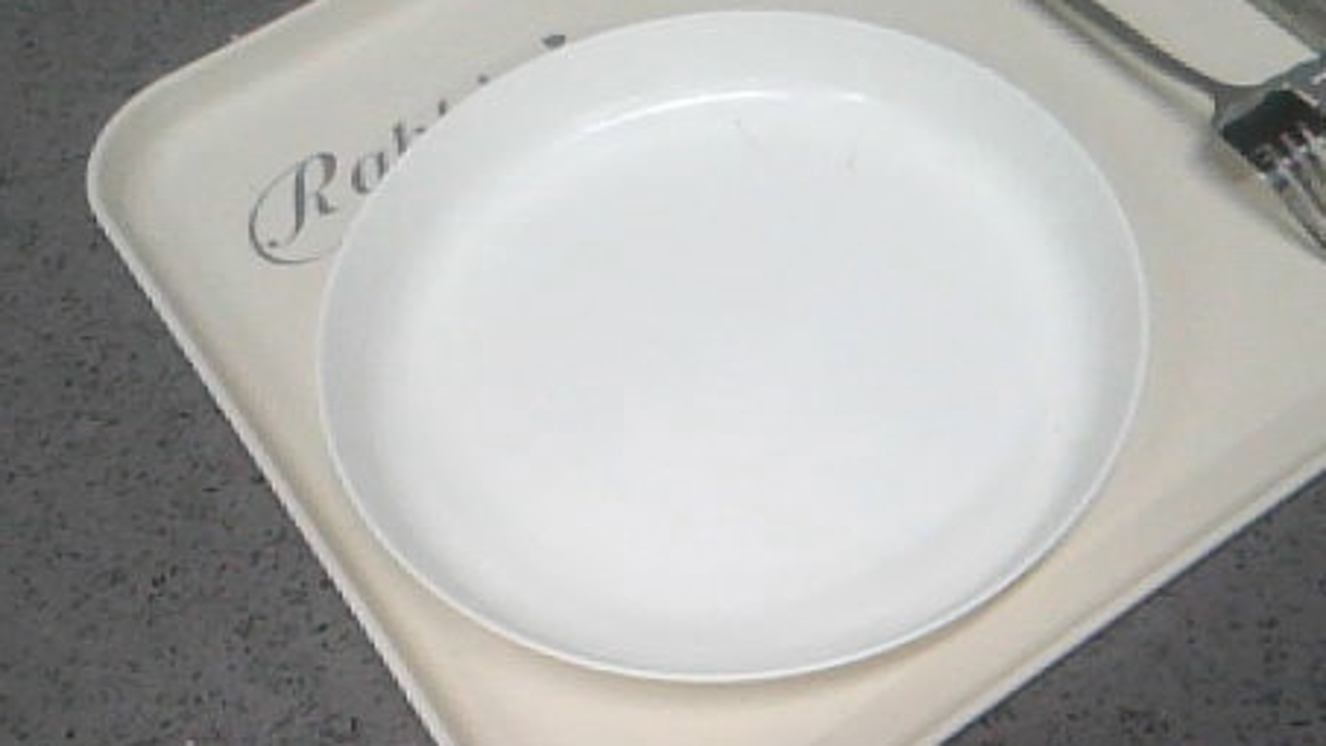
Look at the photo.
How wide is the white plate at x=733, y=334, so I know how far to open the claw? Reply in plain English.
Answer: About 18.4 centimeters.
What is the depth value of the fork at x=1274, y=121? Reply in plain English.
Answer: Estimated at 34.0 centimeters.
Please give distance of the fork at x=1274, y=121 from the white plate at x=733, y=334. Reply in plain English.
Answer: Best guess: 13.7 centimeters.
